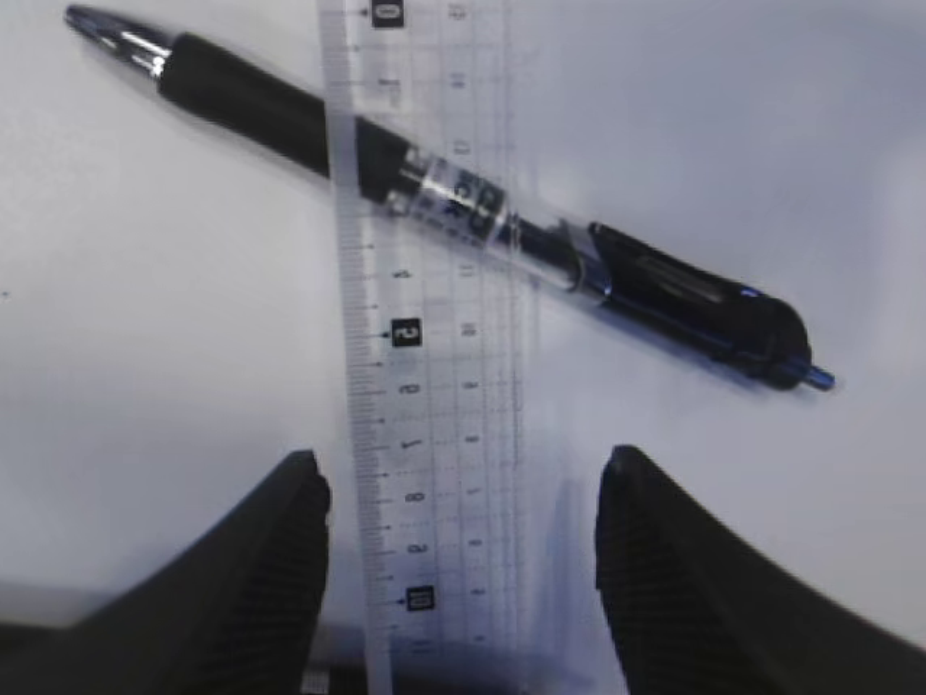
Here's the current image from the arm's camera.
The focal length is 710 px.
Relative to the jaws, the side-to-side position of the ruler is 0.4cm left.
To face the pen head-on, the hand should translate 5.0cm right and 1.8cm up.
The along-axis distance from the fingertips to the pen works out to 2.1cm.
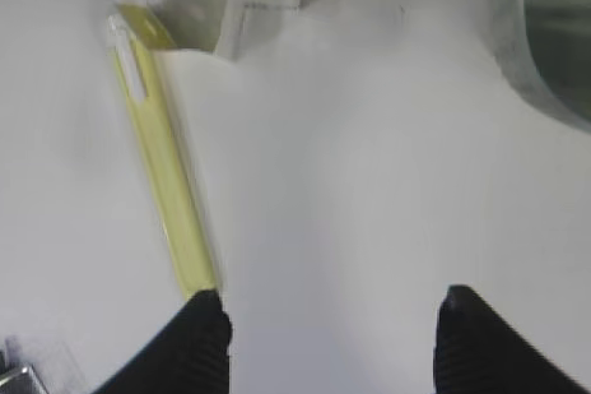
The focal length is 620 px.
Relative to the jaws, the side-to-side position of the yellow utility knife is 6.9cm left.
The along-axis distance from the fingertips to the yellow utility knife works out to 14.4cm.
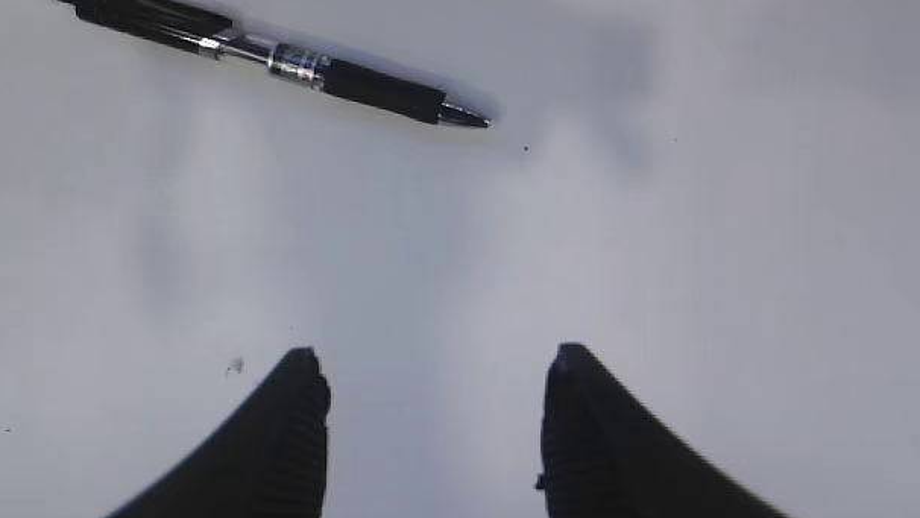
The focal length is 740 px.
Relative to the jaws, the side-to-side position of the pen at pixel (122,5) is 9.6cm left.
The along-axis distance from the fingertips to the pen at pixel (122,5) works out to 15.1cm.
